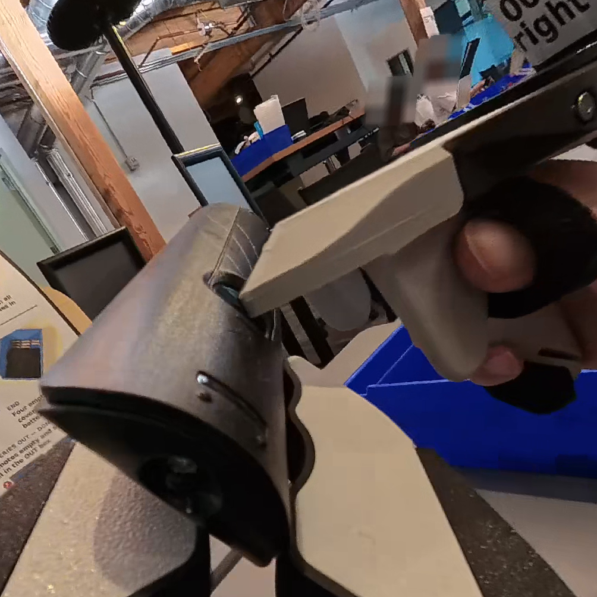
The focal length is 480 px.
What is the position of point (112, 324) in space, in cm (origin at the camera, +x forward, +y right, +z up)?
(7.0, -2.9, -0.5)

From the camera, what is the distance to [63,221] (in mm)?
4120

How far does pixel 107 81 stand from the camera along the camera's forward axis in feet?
17.359

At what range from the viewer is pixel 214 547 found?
1.556 feet

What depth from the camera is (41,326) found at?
1.436 feet

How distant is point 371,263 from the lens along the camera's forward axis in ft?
0.395

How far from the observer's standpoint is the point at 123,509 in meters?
0.071

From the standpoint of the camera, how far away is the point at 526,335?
0.590 feet

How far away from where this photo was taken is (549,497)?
359 millimetres

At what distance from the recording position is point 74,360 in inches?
2.39

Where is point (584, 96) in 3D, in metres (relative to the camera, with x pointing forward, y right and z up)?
(0.133, 0.066, 0.044)
